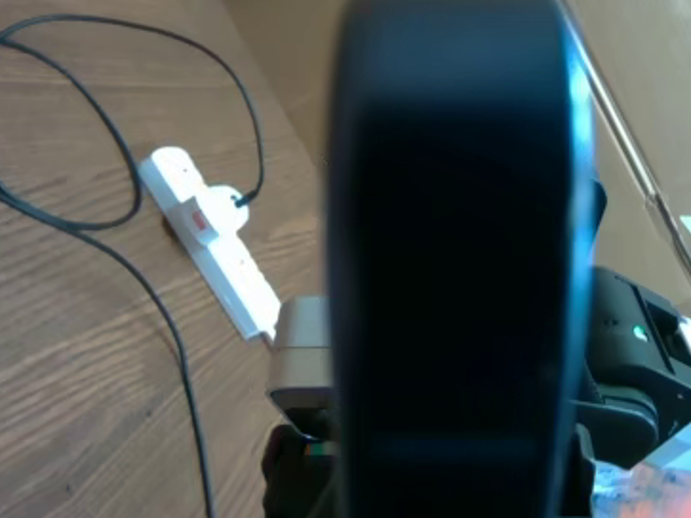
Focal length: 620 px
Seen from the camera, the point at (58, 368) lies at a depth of 46 cm.
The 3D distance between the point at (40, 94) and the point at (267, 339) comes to 31 cm.
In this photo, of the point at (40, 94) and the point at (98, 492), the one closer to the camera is the point at (98, 492).
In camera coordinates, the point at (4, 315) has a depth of 45 cm.
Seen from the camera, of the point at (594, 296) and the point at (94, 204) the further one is the point at (94, 204).
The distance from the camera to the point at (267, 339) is 68 cm.
